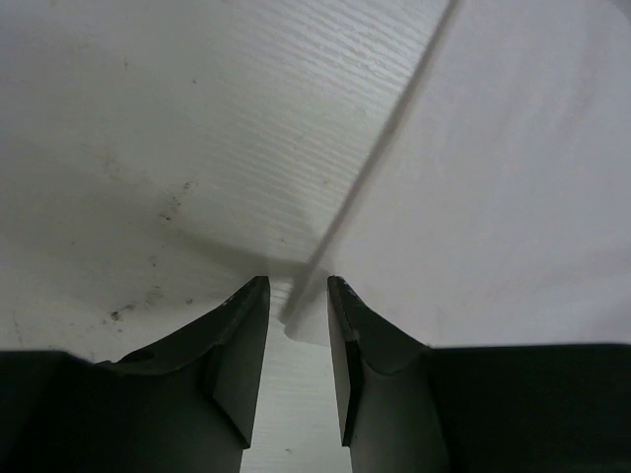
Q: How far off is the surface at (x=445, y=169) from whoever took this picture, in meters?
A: 0.155
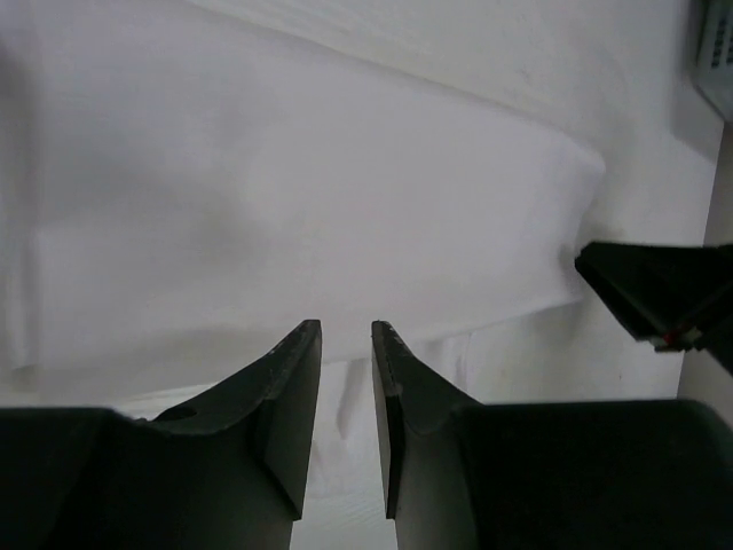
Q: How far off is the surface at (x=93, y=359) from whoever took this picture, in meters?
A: 0.161
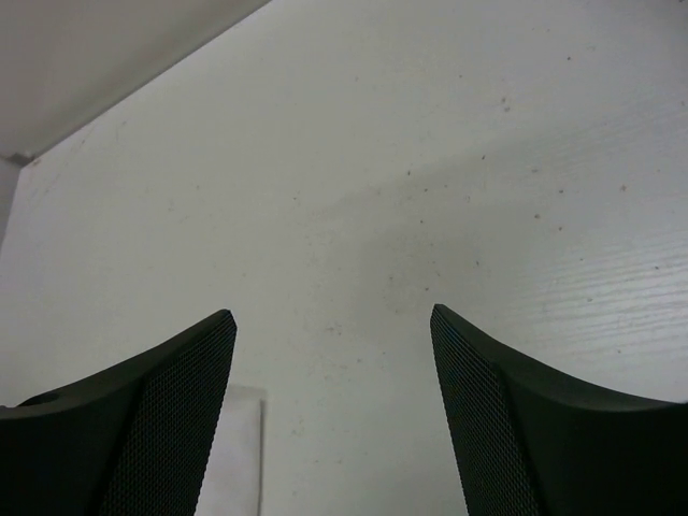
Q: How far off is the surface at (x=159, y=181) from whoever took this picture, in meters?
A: 0.471
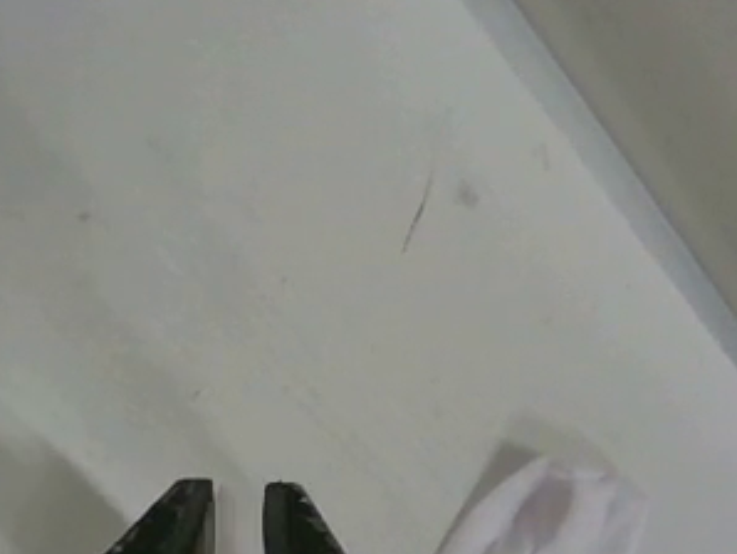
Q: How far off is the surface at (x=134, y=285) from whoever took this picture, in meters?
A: 0.219
